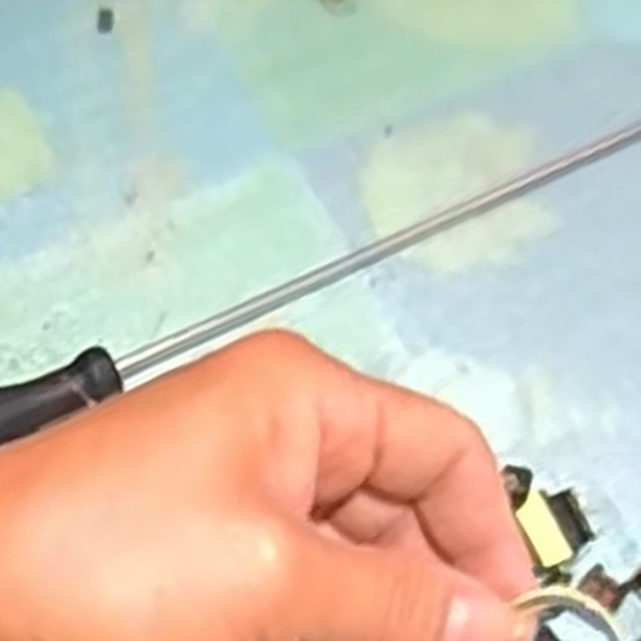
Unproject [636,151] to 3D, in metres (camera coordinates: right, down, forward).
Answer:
(0.140, -0.075, 0.571)

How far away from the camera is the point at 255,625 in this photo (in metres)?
0.222

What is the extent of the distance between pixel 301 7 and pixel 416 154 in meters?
0.098

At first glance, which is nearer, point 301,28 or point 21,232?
point 21,232

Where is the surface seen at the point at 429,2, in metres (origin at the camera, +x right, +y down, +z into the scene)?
(0.052, -0.154, 0.609)

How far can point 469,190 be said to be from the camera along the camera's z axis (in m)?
0.559

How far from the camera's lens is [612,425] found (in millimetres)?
505

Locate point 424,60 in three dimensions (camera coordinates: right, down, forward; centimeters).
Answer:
(4.8, -12.3, 59.4)

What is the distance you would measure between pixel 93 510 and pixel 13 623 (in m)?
0.025

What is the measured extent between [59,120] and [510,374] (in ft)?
0.771

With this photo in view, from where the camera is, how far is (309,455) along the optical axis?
247mm

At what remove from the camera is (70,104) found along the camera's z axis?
572 millimetres

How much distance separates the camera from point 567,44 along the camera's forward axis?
601 mm

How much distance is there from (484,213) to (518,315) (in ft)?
0.172

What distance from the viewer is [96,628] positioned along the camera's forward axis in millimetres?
217

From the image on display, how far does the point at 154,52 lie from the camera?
0.586 meters

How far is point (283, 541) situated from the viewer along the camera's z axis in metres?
0.227

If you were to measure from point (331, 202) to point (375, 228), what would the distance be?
0.023 meters

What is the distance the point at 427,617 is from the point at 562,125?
1.224 ft
